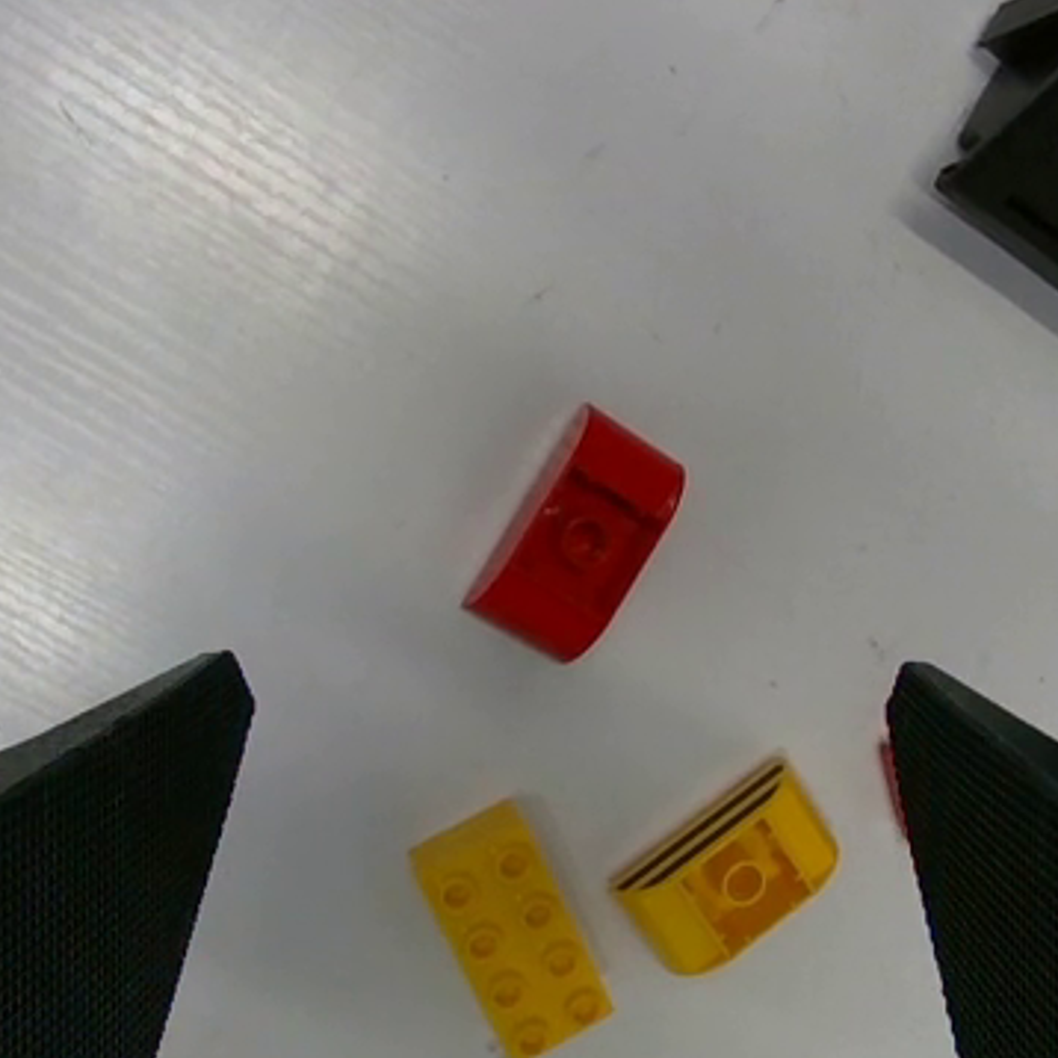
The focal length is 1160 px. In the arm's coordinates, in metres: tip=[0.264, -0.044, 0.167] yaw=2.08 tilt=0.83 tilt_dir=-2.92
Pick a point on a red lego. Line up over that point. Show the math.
Red lego: at (577, 530)
Spot straight below the gripper: (408, 553)
Offset right in the picture ≈ 0.041 m
Offset up in the picture ≈ 0.007 m
Picture right, in the arm's axes = (cos(yaw), sin(yaw)) = (cos(2.08), sin(2.08)) = (-0.487, 0.873)
Picture up, in the arm's axes = (-sin(yaw), cos(yaw)) = (-0.873, -0.487)
Move = offset right × picture right + offset up × picture up = 0.041 × (-0.487, 0.873) + 0.007 × (-0.873, -0.487) = (-0.026, 0.032) m
New position = tip + move = (0.264, -0.044) + (-0.026, 0.032) = (0.238, -0.012) m
Distance to move = √((-0.026)² + 0.032²) = 0.041 m
Lined up before moving (within 0.02 m)? 0.041 ≥ 0.02, so no
